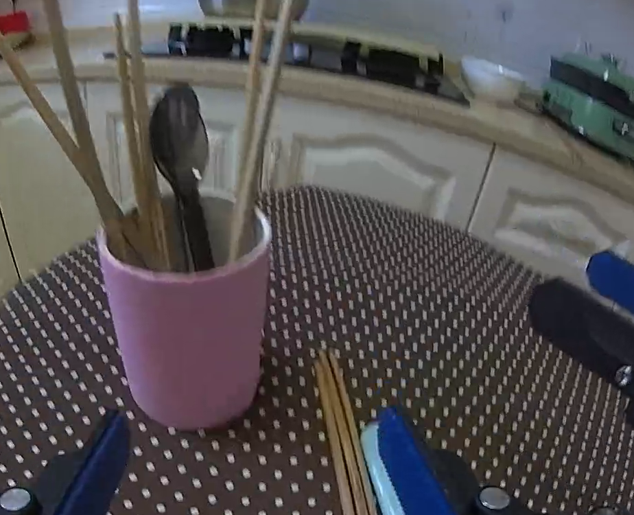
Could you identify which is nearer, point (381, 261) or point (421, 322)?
point (421, 322)

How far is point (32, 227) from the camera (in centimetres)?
90.7

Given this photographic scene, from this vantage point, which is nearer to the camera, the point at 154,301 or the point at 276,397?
the point at 154,301

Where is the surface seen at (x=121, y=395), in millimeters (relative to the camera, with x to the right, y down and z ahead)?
(-113, 80, 218)

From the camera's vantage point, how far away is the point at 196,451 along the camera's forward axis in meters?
0.199

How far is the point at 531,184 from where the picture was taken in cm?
64.1

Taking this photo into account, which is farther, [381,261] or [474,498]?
[381,261]

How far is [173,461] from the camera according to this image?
0.191 m

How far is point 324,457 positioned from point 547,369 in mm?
203

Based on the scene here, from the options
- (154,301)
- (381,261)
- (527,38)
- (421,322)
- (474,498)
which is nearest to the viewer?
(474,498)

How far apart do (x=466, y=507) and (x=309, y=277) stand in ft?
0.926

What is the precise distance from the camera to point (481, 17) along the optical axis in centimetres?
91.1

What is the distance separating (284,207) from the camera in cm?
43.4

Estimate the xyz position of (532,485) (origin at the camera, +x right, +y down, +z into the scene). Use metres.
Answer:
(0.139, 0.132, 0.207)

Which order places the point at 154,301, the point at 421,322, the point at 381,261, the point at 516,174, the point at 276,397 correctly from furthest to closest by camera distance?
the point at 516,174 → the point at 381,261 → the point at 421,322 → the point at 276,397 → the point at 154,301

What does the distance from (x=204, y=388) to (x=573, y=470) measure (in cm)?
24.5

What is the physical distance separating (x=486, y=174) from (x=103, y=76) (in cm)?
68.8

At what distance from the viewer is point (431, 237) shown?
1.435 ft

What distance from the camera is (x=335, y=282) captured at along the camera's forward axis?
1.134 ft

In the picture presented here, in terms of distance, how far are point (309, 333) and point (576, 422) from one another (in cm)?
21.5

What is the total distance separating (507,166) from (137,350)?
25.06 inches

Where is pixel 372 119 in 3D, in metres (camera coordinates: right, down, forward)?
(0.091, -0.217, 0.635)

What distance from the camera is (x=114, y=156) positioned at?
0.753 meters
